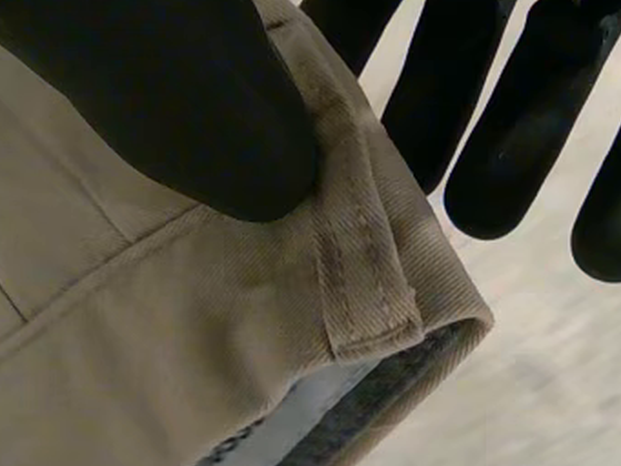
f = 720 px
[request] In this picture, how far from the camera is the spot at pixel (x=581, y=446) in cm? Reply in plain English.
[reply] Depth: 64.3 cm.
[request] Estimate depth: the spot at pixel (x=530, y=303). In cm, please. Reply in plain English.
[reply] Maybe 68.2 cm.
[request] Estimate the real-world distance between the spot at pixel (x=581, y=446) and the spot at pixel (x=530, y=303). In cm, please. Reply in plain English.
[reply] Close to 14.3 cm.
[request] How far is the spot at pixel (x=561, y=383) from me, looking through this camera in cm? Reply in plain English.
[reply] Looks like 65.9 cm.
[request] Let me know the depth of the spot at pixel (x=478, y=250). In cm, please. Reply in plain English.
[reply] It's about 70.2 cm away.
